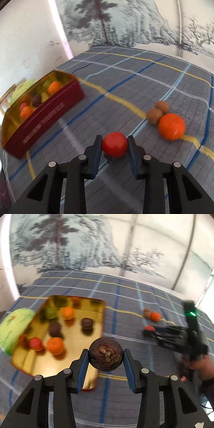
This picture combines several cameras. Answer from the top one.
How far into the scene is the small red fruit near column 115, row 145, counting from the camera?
It's roughly 10 cm from the lens.
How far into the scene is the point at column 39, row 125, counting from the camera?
It's roughly 16 cm from the lens.
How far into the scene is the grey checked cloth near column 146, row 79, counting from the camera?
It's roughly 23 cm from the lens.
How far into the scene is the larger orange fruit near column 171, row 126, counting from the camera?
It's roughly 10 cm from the lens.
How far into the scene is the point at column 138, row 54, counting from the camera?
It's roughly 37 cm from the lens.
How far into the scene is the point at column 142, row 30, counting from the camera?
It's roughly 44 cm from the lens.
